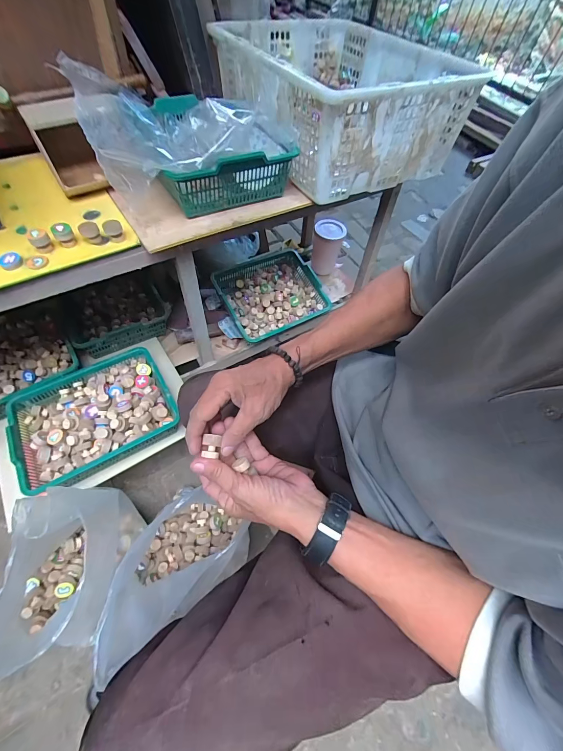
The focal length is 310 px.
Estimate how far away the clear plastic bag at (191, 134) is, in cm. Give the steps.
Edge pixels: (55, 67), (296, 136)
True size ≈ 43.3 cm
Size in pixels = √((296 − 55)² + (136 − 67)²) = 251 px
Distance = focal length × true size / size in pixels = 310 × 43.3 / 251 = 53.5 cm
